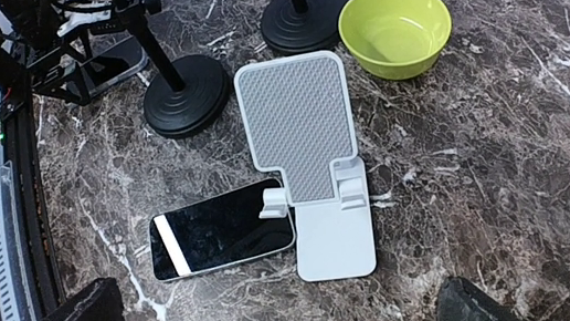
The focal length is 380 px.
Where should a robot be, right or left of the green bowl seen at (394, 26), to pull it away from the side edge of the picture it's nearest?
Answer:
left
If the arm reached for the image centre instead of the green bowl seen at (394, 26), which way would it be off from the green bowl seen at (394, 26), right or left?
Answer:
left
